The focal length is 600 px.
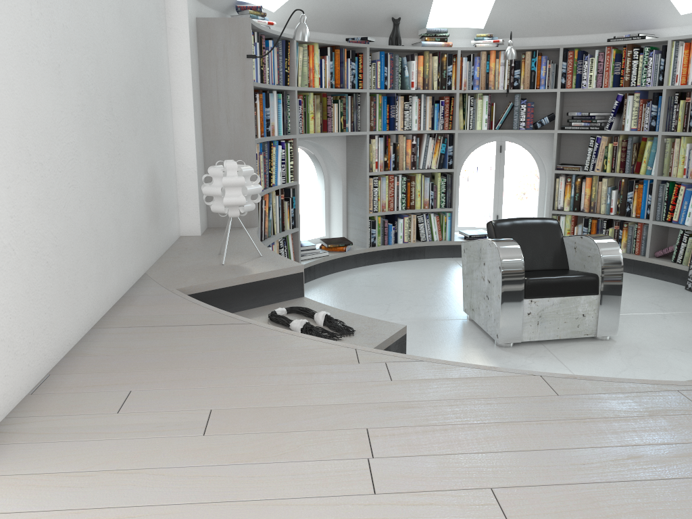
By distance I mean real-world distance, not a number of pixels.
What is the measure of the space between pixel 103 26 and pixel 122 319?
1174 mm

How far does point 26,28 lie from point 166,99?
180 centimetres

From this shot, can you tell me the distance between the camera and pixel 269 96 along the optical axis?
15.0ft

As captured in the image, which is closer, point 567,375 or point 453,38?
point 567,375

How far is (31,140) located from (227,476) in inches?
44.3

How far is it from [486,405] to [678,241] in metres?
4.30

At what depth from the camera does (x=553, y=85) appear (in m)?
5.63

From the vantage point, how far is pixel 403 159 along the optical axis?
5.84 metres

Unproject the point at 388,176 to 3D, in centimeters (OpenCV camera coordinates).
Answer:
(41, -63, 580)

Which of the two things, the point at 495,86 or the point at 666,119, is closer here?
the point at 666,119

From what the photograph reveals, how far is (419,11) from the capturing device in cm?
556

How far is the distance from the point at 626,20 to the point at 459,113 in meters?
1.67

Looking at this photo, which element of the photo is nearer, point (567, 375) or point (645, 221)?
point (567, 375)

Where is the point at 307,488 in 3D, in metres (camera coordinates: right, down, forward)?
(-0.08, 0.52, 1.25)

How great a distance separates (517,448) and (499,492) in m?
0.19

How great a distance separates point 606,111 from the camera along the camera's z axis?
18.7 feet

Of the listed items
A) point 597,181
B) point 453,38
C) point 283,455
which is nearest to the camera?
point 283,455

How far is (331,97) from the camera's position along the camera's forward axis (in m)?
5.33

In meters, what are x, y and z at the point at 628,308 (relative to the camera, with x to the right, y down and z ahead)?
(2.13, 0.51, 4.52)

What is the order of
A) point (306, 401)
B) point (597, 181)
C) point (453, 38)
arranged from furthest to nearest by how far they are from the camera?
point (453, 38), point (597, 181), point (306, 401)

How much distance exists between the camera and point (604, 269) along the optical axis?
3.78 meters

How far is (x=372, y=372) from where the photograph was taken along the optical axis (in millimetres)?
1808

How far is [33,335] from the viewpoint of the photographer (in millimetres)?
1727
